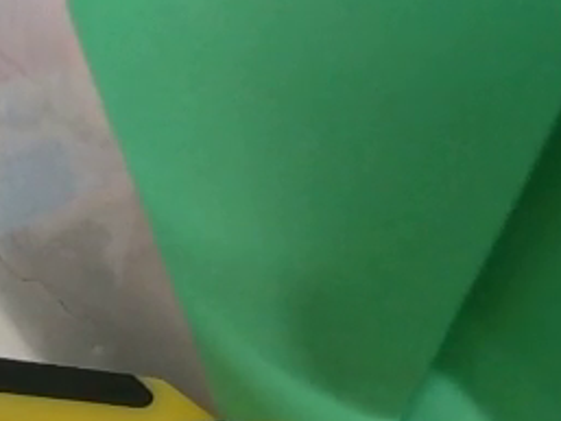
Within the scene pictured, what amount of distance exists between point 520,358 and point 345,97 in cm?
3.3

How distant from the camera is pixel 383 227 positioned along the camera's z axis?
0.097 meters

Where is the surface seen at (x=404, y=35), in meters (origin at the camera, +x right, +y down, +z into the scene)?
(0.012, -0.017, 0.085)

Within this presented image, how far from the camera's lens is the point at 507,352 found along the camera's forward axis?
3.69 inches

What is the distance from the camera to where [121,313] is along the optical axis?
0.520 ft

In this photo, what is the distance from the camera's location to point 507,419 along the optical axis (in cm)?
9.7

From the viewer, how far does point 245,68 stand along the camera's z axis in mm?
104

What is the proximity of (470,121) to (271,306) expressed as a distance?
0.046 m

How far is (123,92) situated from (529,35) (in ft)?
0.218

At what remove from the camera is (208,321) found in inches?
5.28

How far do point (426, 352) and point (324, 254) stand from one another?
17mm

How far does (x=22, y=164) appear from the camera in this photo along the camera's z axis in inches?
6.57

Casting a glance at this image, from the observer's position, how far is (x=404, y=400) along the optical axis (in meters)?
0.106

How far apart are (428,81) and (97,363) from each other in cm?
11.3

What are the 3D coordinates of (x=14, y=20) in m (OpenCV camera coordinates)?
(-0.047, -0.034, 0.147)

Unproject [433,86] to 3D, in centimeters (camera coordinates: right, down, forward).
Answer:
(1.5, -1.2, 8.5)

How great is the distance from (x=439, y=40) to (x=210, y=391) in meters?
0.080

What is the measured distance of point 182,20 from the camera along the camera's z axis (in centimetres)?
10.8
